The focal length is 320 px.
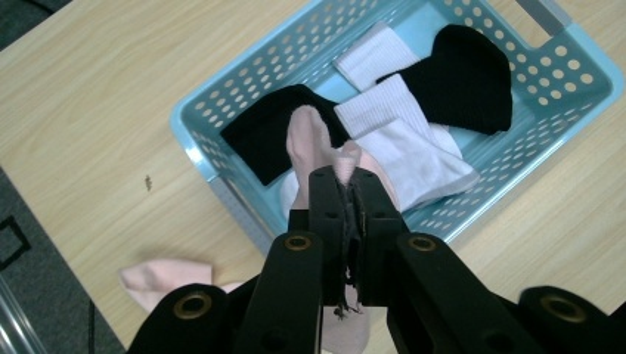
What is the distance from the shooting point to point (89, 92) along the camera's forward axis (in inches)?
13.31

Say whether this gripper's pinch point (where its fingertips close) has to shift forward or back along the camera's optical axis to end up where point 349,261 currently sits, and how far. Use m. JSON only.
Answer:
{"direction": "back", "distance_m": 0.025}

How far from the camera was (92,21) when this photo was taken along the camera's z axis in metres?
0.35

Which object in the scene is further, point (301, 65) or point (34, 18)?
point (34, 18)

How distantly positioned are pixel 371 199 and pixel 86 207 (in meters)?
0.34

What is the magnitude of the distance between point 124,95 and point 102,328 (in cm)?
88.2

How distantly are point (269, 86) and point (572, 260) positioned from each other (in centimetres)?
34.0

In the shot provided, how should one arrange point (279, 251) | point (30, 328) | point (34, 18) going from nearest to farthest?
point (279, 251)
point (30, 328)
point (34, 18)

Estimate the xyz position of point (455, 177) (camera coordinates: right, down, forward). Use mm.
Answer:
(125, 0, 281)

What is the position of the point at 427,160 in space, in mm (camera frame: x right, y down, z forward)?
(103, -16, 288)

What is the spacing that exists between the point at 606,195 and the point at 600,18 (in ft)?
0.61

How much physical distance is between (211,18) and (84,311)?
3.214 ft

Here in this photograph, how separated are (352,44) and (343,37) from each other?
12mm

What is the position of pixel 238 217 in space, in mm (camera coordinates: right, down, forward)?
(-55, 30, 237)

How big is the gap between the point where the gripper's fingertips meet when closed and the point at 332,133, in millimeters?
204

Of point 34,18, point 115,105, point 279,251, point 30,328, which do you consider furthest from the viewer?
point 34,18

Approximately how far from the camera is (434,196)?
29.4 cm

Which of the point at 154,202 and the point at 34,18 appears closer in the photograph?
the point at 154,202

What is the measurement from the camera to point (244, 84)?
0.921ft

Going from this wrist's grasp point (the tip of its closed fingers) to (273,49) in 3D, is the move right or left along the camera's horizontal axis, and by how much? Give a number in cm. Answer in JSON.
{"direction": "left", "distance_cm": 4.2}

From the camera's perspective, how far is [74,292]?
0.93m

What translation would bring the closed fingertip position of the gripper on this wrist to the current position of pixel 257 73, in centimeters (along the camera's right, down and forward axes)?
(-5.8, -9.9, 16.6)

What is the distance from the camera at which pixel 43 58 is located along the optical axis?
343 mm

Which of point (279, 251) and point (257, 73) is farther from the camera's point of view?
point (257, 73)

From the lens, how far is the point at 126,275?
309mm

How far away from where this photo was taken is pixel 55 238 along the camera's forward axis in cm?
32.1

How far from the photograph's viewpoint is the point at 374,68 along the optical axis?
0.33m
